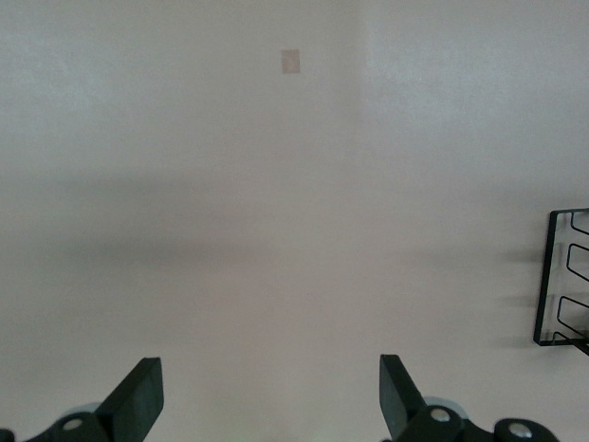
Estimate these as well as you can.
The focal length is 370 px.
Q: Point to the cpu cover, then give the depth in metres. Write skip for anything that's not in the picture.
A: skip
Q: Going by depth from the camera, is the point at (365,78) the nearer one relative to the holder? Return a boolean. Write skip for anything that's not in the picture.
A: true
